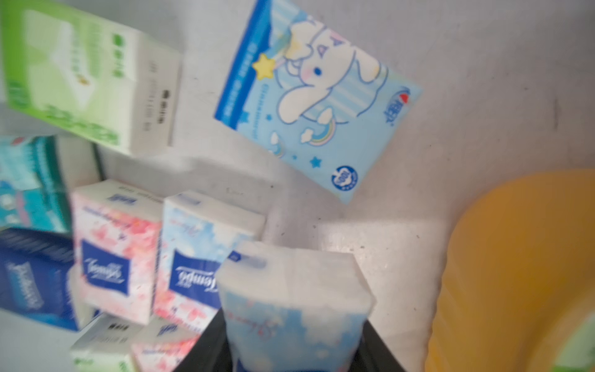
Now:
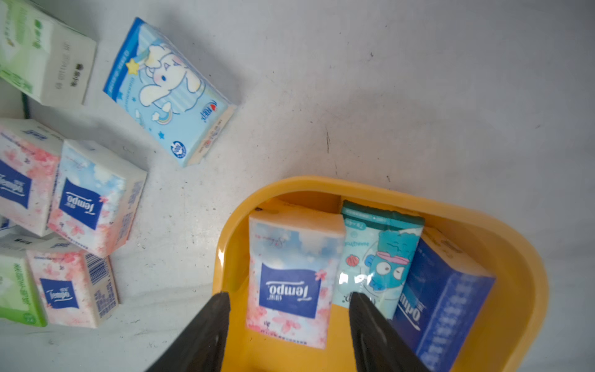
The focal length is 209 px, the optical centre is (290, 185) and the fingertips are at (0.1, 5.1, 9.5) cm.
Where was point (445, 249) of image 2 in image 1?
out of view
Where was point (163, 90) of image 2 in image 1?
[319, 90]
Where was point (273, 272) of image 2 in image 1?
out of view
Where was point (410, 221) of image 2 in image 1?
out of view
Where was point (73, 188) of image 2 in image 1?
[186, 261]
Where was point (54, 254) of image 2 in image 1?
[166, 344]
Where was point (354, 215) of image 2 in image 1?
out of view
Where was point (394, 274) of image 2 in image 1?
out of view
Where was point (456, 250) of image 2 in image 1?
out of view
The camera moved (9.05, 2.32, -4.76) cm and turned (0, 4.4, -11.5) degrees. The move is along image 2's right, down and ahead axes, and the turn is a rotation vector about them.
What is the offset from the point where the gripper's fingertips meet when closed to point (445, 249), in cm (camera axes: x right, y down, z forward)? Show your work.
In image 1: out of view, so can't triangulate
Estimated depth ≈ 12.5 cm
Right of the camera ≈ 9.3 cm
Down from the camera ≈ 3.5 cm
From the fingertips = (right, down, depth) − fingertips = (9.3, 3.5, 12.5) − (0.1, 5.1, 9.5) = (9.2, -1.6, 3.0) cm
Between the fingers? no
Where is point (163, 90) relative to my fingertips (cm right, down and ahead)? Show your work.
In image 1: (319, 90)
Lens distortion: small
With the camera's turn undone = (319, 90) rotated by (0, -4.4, 11.5) degrees = (321, 97)
Disparity in x = 321 − 163 = 158 px
Pixels from centre = 321 − 290 = 31 px
Depth = (focal length × move right − pixels from centre × move ahead) / disparity = (209 × 9.05 − 31 × (-4.76)) / 158 = (1891.45 − (-147.56)) / 158 = 2039.01 / 158 = 12.9 cm
Right of the camera ≈ -7.8 cm
Down from the camera ≈ -5.5 cm
From the fingertips = (right, down, depth) − fingertips = (-7.8, -5.5, 12.9) − (0.1, 5.1, 9.5) = (-7.9, -10.6, 3.4) cm
Between the fingers? no
